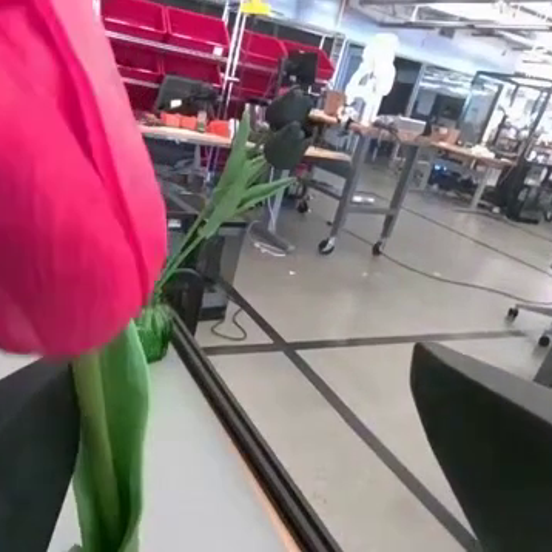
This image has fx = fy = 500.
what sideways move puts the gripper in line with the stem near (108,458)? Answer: Close to 3.1cm to the left.
